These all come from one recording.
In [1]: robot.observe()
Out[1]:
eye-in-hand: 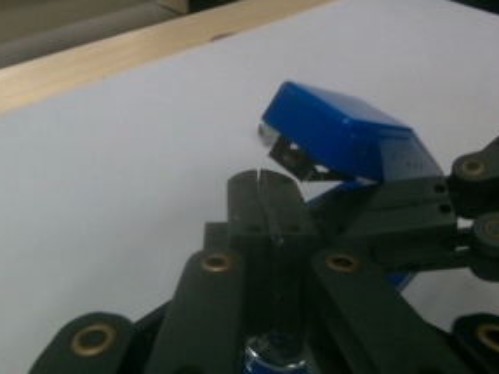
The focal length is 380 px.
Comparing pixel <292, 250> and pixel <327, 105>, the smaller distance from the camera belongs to pixel <292, 250>.
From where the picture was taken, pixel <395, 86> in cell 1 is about 12 inches away.
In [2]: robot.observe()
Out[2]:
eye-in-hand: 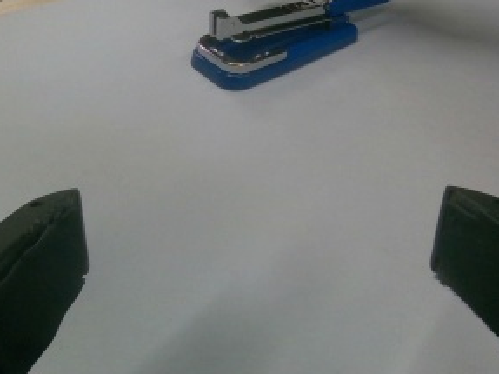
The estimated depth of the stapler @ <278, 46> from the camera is 11 inches.
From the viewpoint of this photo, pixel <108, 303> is 6 inches away.
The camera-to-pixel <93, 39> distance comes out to 12 inches.
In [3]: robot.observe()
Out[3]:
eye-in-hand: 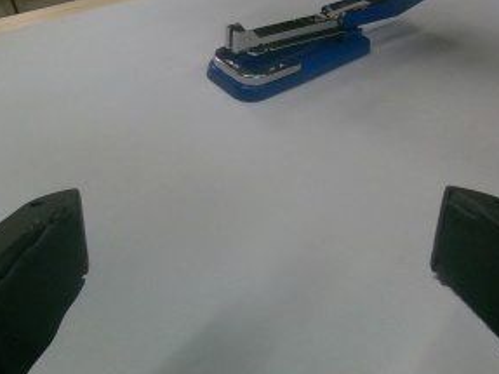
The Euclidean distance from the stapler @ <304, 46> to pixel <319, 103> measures 2 inches.
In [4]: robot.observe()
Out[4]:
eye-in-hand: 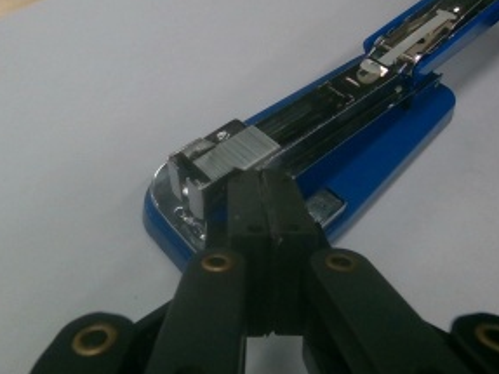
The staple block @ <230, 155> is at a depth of 4 inches.
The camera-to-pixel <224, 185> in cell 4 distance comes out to 3 inches.
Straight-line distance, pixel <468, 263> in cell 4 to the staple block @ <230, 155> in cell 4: 4 inches.
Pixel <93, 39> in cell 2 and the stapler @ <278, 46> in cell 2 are 6 inches apart.
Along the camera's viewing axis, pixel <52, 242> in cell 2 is 3 inches out.
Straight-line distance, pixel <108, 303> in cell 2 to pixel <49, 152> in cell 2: 4 inches.
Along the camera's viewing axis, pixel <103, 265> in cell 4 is 5 inches out.
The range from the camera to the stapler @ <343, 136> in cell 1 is 3 inches.
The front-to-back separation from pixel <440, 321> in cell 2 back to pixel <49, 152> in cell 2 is 2 inches.
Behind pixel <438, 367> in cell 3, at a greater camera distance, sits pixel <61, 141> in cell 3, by 3 inches.
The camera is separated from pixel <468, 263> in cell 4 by 5 inches.
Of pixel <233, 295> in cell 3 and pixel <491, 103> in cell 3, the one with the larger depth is pixel <491, 103> in cell 3.
